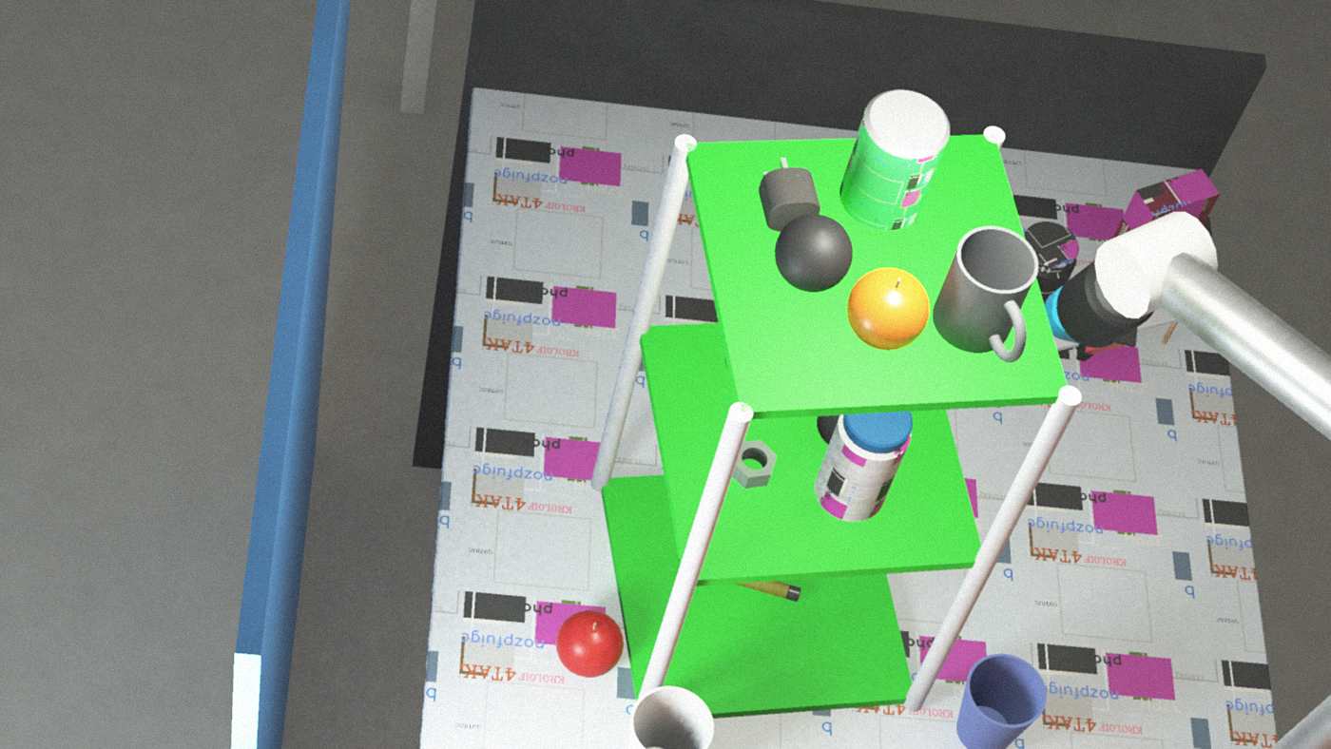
Q1. depth from camera for the ball at pixel <813, 253>
Measure in m.
A1. approx. 2.13 meters

Q2. Need depth of the cup at pixel <999, 701> from the camera. Measure in m.
A2. approx. 2.63 meters

Q3. What's the as-the-crow-flies distance from the cup at pixel <999, 701> to the mug at pixel <987, 293>, in m?
A3. approx. 0.66 meters

Q4. Roughly how far is the ball at pixel <813, 253> from the can at pixel <894, 160> in the actual scene, in m?
A4. approx. 0.11 meters

Q5. the depth at the can at pixel <894, 160>, in m?
A5. approx. 2.15 meters

